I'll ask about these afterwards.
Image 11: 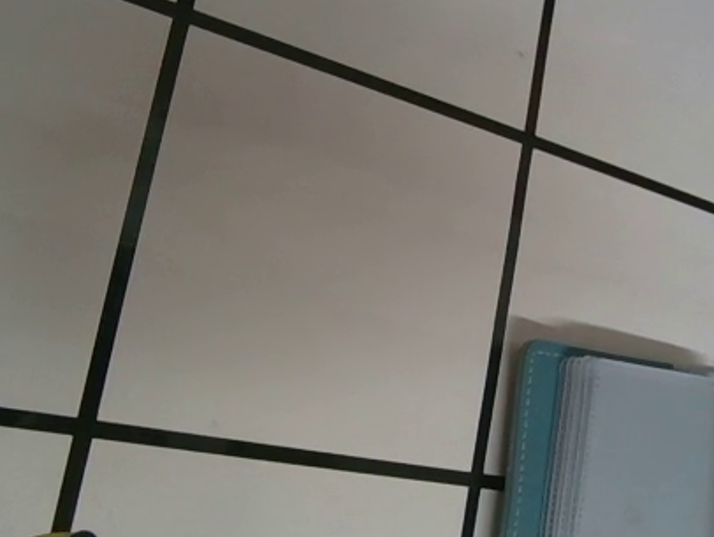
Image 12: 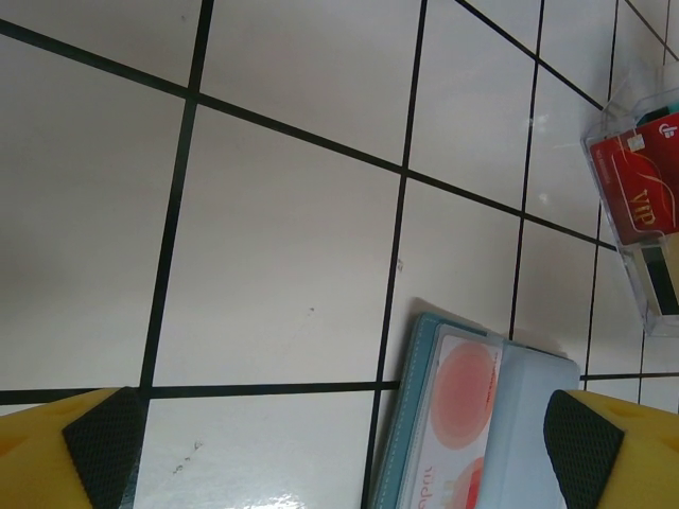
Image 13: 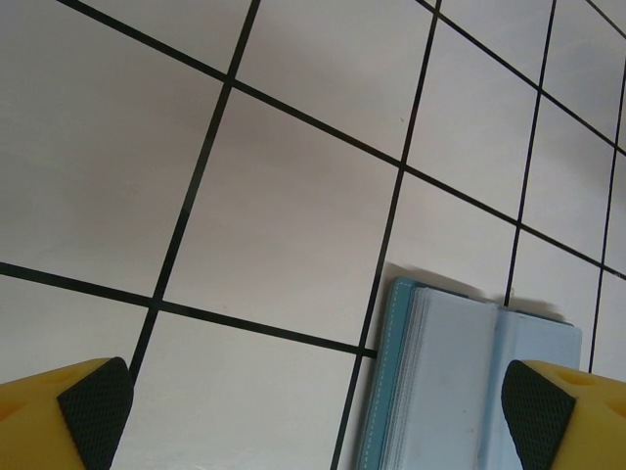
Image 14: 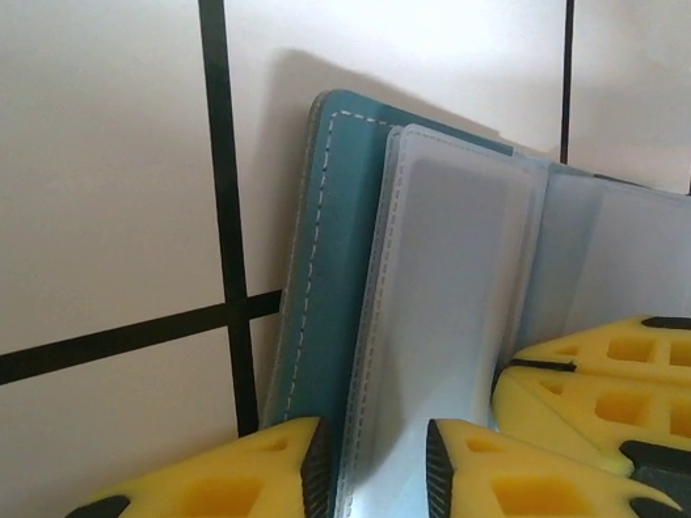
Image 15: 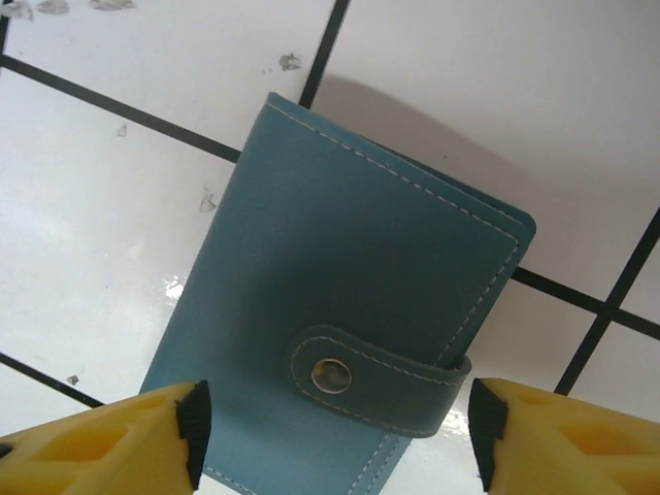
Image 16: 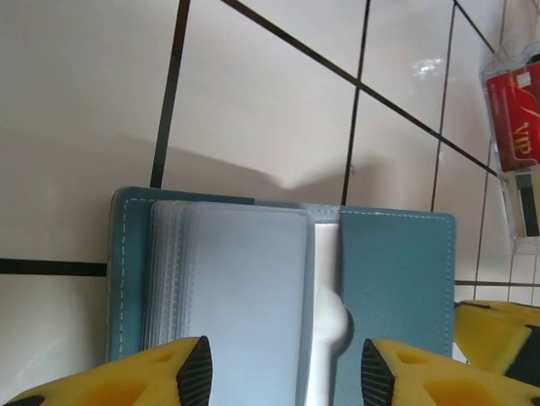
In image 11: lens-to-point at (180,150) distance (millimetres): 173
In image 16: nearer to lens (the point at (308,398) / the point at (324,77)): point at (308,398)
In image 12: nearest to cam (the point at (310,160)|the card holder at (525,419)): point at (310,160)
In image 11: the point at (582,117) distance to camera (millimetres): 213
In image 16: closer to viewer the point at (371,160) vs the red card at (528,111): point at (371,160)
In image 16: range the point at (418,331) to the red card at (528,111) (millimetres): 249
